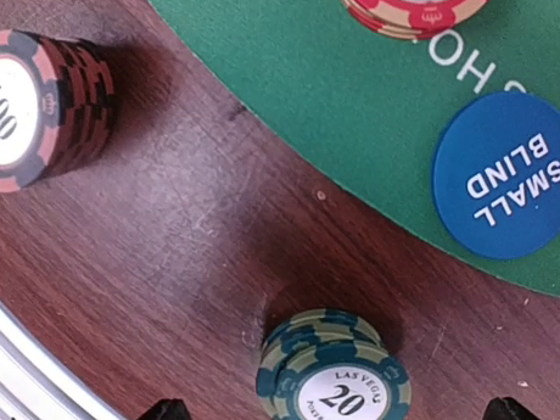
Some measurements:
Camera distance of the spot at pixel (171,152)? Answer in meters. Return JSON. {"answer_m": 0.117}
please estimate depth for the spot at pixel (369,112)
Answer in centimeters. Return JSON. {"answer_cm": 10.6}
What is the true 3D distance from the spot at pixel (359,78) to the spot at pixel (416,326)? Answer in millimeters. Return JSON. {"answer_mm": 78}
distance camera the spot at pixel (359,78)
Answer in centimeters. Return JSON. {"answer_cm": 10.4}
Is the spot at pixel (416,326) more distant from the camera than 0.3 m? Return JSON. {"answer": false}
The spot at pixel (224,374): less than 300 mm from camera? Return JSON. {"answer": true}
